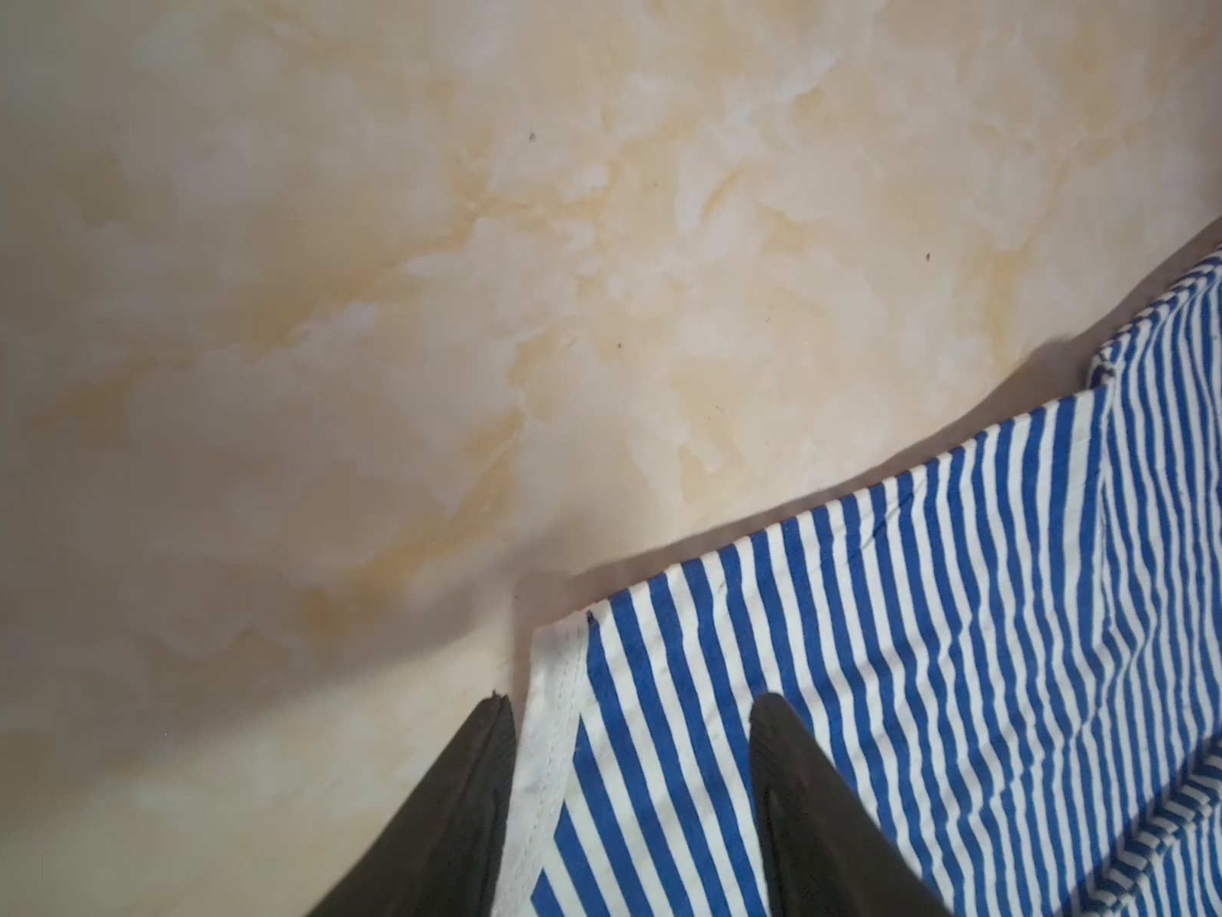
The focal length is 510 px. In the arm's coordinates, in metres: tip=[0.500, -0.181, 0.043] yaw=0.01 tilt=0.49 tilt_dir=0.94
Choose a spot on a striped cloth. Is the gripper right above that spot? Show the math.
Striped cloth: at (1049, 632)
Spot straight below the gripper: (589, 666)
Gap right in the image ~ 0.161 m
Gap up in the image ~ -0.017 m, ignoring height (the point only appears above the landing spot because of the viewpoint)
Image right, in the arm's axes = (cos(yaw), sin(yaw)) = (cos(0.01), sin(0.01)) = (1.000, 0.010)
Image up, in the arm's axes = (-sin(yaw), cos(yaw)) = (-0.010, 1.000)
Move = gap right * image right + gap up * image up = 0.161 * (1.000, 0.010) + (-0.017) * (-0.010, 1.000) = (0.161, -0.015) m
Target = tip + move = (0.500, -0.181) + (0.161, -0.015) = (0.661, -0.196) m
Length of the move = sqrt(0.161**2 + (-0.015)**2) = 0.162 m
Lined up (within 0.02 m)? 0.162 >= 0.02, so no
